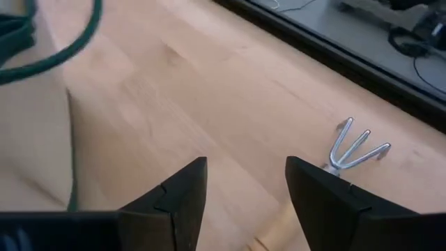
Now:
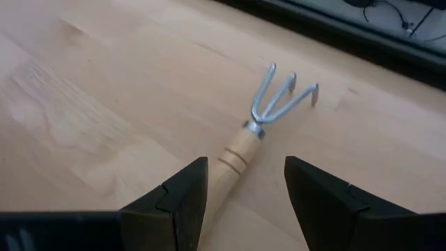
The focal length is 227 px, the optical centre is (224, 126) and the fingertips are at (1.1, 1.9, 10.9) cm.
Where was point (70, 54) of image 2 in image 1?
[169, 73]
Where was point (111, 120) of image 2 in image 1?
[201, 137]
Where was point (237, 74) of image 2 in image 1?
[312, 118]
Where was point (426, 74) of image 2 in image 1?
out of view
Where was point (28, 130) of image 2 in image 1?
[135, 131]
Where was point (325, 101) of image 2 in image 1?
[392, 158]
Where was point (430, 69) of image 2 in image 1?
out of view
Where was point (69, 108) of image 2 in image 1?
[167, 119]
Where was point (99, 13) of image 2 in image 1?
[193, 41]
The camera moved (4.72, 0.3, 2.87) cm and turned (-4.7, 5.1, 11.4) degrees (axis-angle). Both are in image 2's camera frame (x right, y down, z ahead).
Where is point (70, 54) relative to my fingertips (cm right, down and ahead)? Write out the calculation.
Same point in image 1: (169, 73)
Lens distortion: small
Corrected for the turn = (169, 73) rotated by (4.7, -5.1, -11.4) degrees = (134, 66)
Parallax in x = 134 - 70 = 64 px
Pixels from centre = 134 - 224 = -90 px
Depth = (focal length * move right - pixels from centre * move ahead) / parallax = (227 * 4.72 - (-90) * 2.87) / 64 = (1071.44 - (-258.3)) / 64 = 1329.74 / 64 = 20.8 cm
Right of the camera ~ -14.3 cm
Down from the camera ~ -6.7 cm
From the fingertips = (right, down, depth) - fingertips = (-14.3, -6.7, 20.8) - (1.1, 1.9, 10.9) = (-15.4, -8.6, 9.9) cm
Would closing now pinch that exact spot? no
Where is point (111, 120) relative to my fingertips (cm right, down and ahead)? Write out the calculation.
Same point in image 1: (201, 137)
Lens distortion: small
Corrected for the turn = (201, 137) rotated by (4.7, -5.1, -11.4) degrees = (181, 125)
Parallax in x = 181 - 111 = 70 px
Pixels from centre = 181 - 224 = -43 px
Depth = (focal length * move right - pixels from centre * move ahead) / parallax = (227 * 4.72 - (-43) * 2.87) / 70 = (1071.44 - (-123.41)) / 70 = 1194.85 / 70 = 17.1 cm
Right of the camera = (x - centre x) * depth / focal length = (111 - 224) * 17.1 / 227 = -8.5 cm
Down from the camera = (y - centre y) * depth / focal length = (120 - 126) * 17.1 / 227 = -0.5 cm
From the fingertips = (right, down, depth) - fingertips = (-8.5, -0.5, 17.1) - (1.1, 1.9, 10.9) = (-9.6, -2.4, 6.2) cm
Would closing now pinch that exact spot? no
